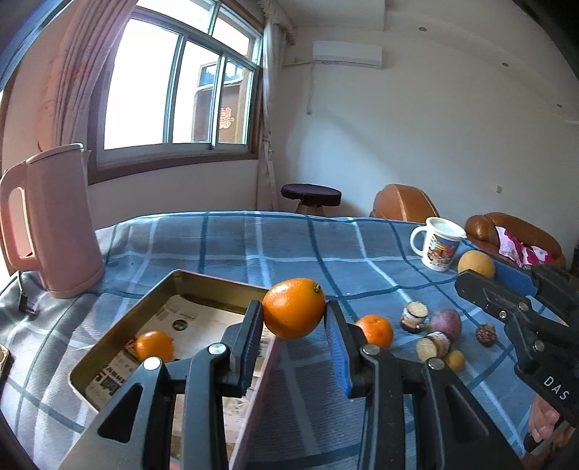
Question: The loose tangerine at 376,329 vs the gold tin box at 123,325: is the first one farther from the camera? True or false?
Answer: true

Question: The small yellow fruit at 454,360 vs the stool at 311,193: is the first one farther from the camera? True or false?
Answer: false

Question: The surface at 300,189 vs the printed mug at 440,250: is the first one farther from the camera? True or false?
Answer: true

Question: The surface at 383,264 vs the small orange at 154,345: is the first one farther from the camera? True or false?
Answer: true

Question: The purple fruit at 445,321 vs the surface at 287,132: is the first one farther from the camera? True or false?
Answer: false

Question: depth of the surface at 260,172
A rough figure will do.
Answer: 242 centimetres

